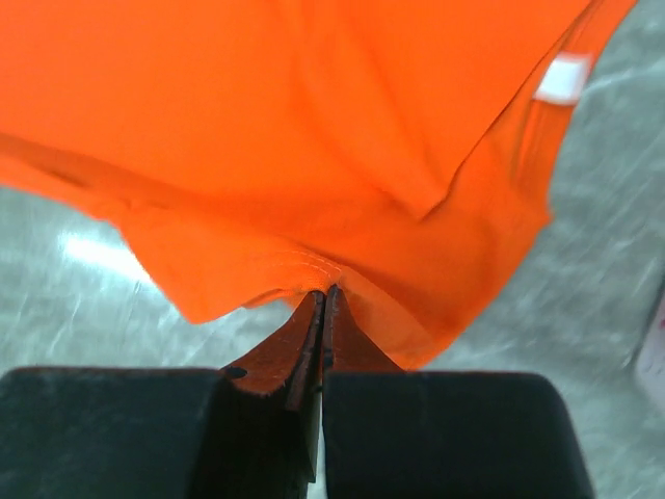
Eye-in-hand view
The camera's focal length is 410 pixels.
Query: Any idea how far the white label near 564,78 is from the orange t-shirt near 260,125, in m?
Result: I'd say 0.193m.
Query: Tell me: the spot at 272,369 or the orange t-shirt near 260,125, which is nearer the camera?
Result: The spot at 272,369, by the look of it.
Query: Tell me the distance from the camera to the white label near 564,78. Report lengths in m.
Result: About 0.254m from the camera.
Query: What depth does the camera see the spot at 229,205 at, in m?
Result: Approximately 0.256m.
